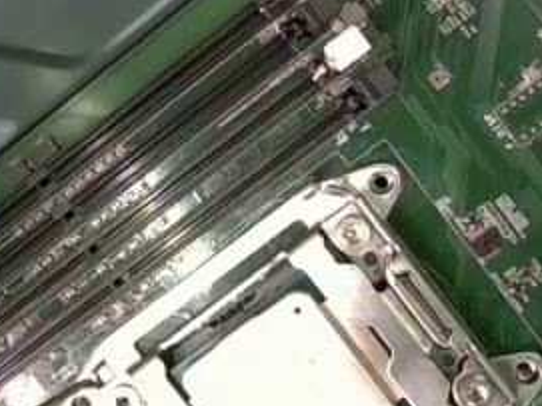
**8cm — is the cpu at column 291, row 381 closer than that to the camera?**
No.

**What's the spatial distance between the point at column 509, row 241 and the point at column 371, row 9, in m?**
Around 0.063m, point to point.

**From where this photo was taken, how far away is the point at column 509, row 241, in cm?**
The point at column 509, row 241 sits about 18.8cm away.

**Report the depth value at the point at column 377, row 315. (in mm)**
The camera is 185mm from the point at column 377, row 315.

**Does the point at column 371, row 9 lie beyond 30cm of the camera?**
No.

